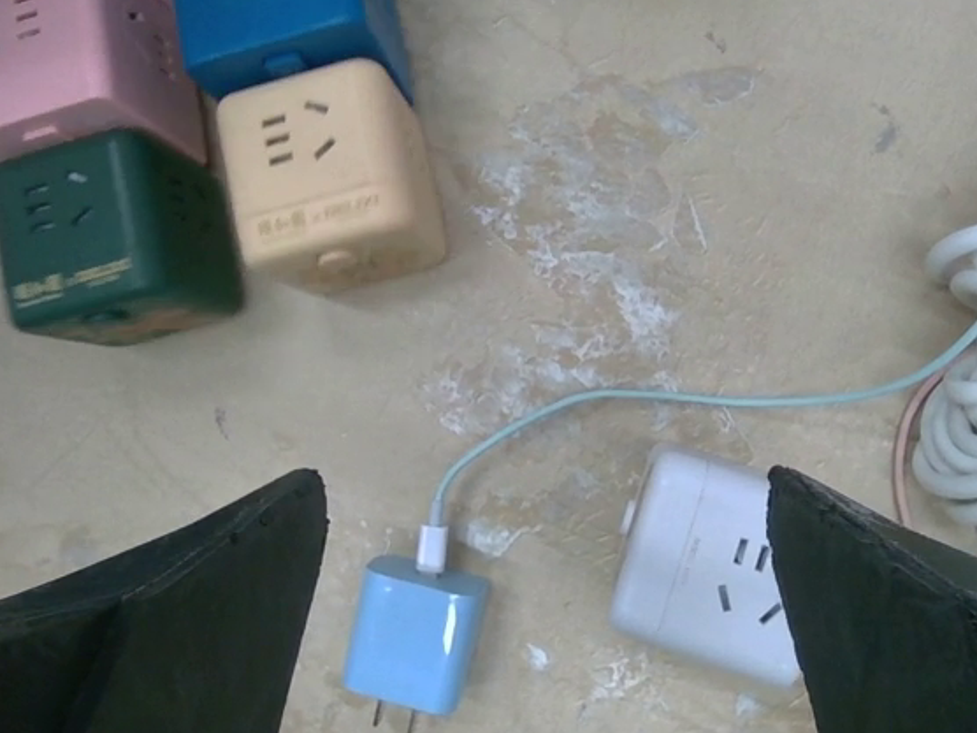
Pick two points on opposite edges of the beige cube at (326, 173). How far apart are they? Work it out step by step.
Real span ≈ 7.0 cm
Edge pixels: (301, 75), (355, 286)
Span in the image = √((355 − 301)² + (286 − 75)²) = 218 px
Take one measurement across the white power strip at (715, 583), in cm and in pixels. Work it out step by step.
Real span ≈ 5.7 cm
Edge pixels: (693, 658), (750, 470)
Span in the image = √((750 − 693)² + (658 − 470)²) = 196 px
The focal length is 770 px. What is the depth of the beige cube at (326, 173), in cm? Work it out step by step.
Distance = focal length × real span / span in the image = 770 × 7.0 / 218 = 24.7 cm
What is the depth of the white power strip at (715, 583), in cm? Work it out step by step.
Distance = focal length × real span / span in the image = 770 × 5.7 / 196 = 22.4 cm
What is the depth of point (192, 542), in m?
0.101
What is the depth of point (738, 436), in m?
0.276
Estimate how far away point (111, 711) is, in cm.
7.5
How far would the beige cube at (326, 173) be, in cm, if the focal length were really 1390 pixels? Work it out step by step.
Distance = focal length × real span / span in the image = 1390 × 7.0 / 218 = 44.6 cm
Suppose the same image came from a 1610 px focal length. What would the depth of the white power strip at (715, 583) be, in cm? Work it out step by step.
Distance = focal length × real span / span in the image = 1610 × 5.7 / 196 = 46.8 cm
